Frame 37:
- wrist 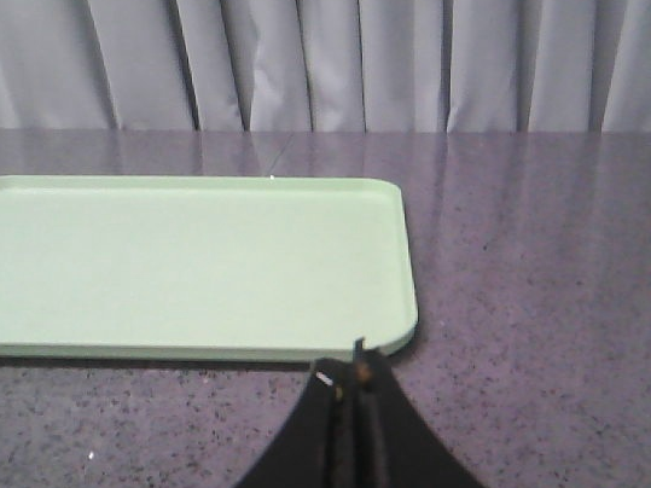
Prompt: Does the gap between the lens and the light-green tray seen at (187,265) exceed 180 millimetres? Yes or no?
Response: Yes

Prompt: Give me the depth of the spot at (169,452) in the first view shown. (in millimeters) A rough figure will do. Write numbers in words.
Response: Two hundred forty-two millimetres

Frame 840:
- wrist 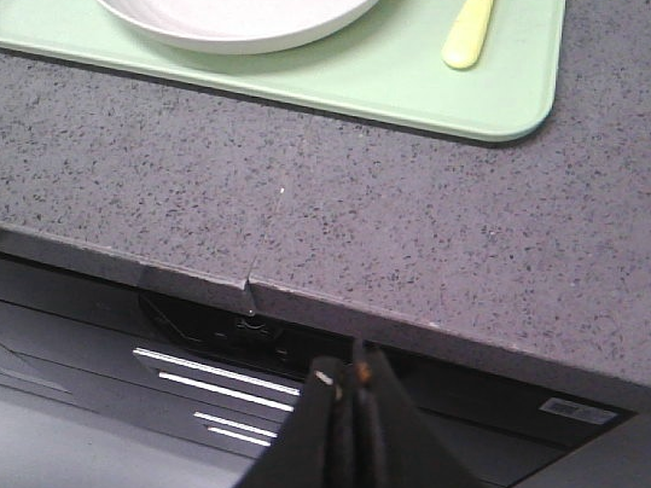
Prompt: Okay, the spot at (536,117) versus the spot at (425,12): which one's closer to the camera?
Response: The spot at (536,117)

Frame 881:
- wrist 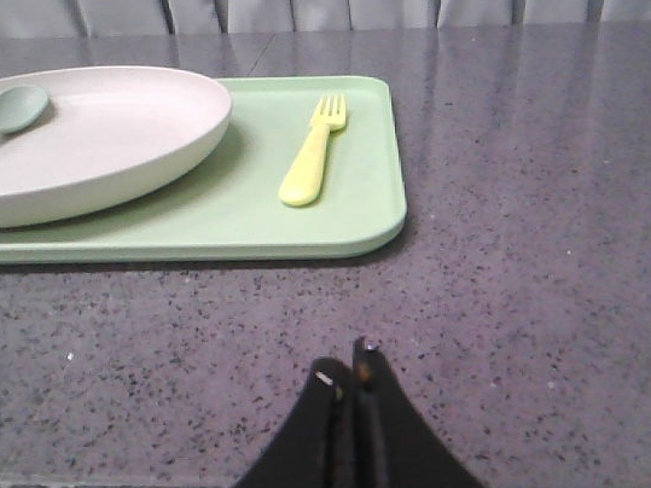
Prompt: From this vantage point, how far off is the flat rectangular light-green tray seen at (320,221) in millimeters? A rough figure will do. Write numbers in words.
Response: Three hundred ten millimetres

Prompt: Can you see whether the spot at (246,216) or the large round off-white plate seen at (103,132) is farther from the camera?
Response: The large round off-white plate seen at (103,132)

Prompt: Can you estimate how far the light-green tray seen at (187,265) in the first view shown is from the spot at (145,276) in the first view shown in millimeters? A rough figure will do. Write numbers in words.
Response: Twenty-eight millimetres

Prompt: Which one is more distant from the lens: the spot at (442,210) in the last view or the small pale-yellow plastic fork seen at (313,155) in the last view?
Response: The small pale-yellow plastic fork seen at (313,155) in the last view

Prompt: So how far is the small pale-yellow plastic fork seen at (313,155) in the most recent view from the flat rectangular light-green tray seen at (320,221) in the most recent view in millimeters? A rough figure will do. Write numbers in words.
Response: Seventy-three millimetres

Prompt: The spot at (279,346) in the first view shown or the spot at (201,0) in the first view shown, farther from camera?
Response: The spot at (201,0) in the first view shown

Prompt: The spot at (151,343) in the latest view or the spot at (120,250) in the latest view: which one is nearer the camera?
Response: The spot at (151,343) in the latest view

